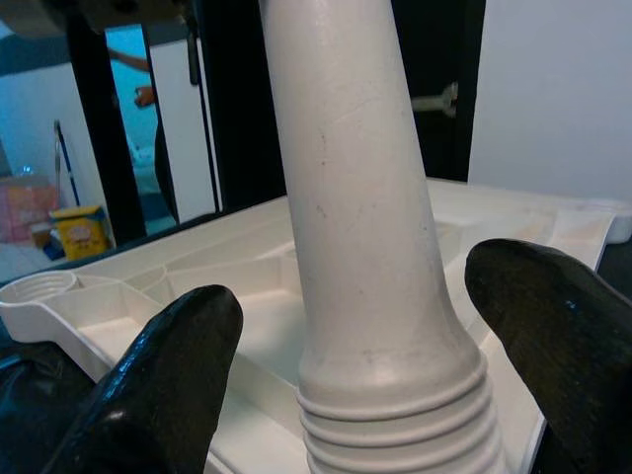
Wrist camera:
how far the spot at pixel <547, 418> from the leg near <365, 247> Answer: 2.0 inches
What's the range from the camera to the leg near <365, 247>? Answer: 3.8 inches
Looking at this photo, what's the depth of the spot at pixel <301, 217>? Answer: 4.1 inches
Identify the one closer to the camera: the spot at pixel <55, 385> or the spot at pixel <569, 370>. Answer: the spot at pixel <569, 370>
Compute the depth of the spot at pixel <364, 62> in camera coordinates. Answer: 3.9 inches
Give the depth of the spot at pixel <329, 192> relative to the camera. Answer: 3.8 inches
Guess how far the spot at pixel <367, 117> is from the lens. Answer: 3.9 inches
